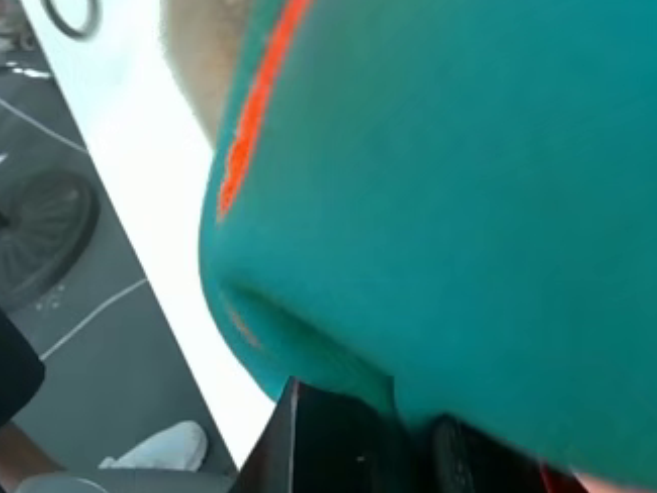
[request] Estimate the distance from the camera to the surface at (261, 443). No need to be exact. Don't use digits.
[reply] sixty-nine millimetres
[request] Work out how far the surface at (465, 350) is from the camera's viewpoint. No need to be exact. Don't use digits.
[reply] sixty-eight millimetres
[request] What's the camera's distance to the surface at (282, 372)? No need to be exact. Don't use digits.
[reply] seventy-two millimetres
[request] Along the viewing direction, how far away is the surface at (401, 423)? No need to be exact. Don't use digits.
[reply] sixty-nine millimetres
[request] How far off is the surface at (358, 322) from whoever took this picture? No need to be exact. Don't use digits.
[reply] sixty-nine millimetres
